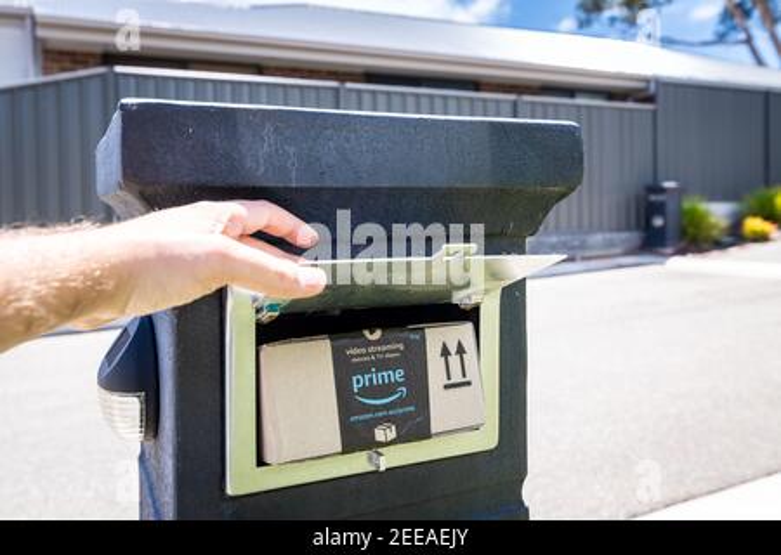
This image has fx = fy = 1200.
Find the distance between the mailbox flap near (412, 280) and the grey mailbox cap near (341, 162). Give it in centimeters.
13
Give me the depth of the grey mailbox cap near (341, 162). Give it in centimeters.
116
Between the cardboard box in mailbox near (367, 391) and the spot at (514, 141), what's the distance (centimeters)?
30
How far is the spot at (247, 427) from where the picture was taken (centimeters)?
113
